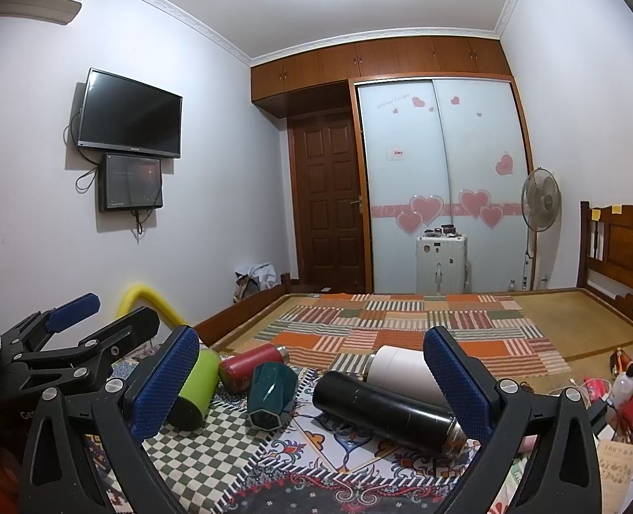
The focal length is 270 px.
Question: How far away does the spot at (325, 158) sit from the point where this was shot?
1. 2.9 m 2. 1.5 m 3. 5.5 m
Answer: 1.

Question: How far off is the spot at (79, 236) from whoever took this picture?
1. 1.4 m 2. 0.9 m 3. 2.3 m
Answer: 2.

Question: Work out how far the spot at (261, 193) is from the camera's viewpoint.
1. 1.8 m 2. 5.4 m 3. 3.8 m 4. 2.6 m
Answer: 4.

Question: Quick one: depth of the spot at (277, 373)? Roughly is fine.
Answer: 0.4 m

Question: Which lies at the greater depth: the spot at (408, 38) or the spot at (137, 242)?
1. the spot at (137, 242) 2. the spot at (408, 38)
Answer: 2.

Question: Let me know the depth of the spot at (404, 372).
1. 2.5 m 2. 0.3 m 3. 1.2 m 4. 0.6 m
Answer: 2.

